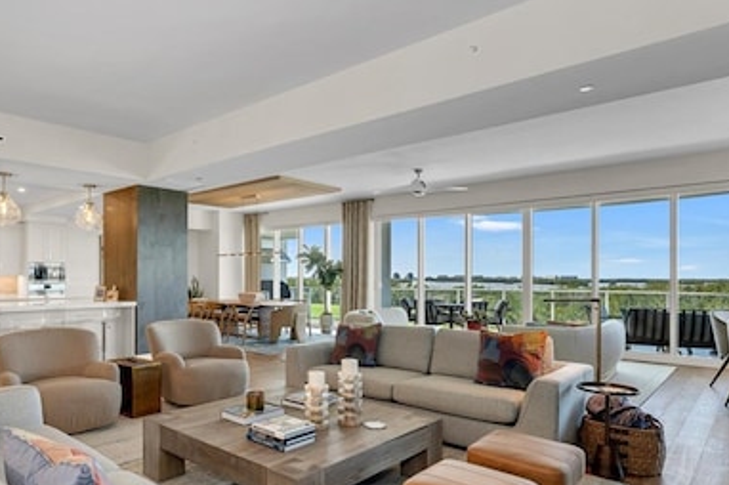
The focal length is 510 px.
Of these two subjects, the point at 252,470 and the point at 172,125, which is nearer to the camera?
the point at 252,470

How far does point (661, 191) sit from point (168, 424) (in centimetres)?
758

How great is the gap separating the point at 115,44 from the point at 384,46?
1.84 metres

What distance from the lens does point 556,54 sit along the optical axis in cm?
316

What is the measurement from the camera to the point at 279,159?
505cm

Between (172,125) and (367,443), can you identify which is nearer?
(367,443)

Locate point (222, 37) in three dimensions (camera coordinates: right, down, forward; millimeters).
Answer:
(-959, -1335, 3354)

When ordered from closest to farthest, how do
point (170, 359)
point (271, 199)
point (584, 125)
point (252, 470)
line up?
point (252, 470), point (170, 359), point (584, 125), point (271, 199)

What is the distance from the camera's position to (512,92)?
11.4ft

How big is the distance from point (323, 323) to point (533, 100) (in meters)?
7.59

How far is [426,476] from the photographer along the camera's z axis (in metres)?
2.17

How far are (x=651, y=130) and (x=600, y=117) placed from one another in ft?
3.47

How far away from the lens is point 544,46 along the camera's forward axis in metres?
3.19

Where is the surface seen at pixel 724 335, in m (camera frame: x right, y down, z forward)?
(3.89, 1.07, 6.31)

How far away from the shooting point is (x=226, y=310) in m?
10.0

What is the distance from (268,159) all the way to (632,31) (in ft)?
10.1

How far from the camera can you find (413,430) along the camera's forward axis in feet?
9.74

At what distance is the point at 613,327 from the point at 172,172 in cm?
546

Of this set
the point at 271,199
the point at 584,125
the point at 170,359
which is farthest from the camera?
the point at 271,199

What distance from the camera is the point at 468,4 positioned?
322 cm

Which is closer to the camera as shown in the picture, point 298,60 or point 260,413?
point 260,413

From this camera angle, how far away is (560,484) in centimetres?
236

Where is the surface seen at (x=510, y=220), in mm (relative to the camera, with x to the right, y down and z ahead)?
(2413, -333, 9428)
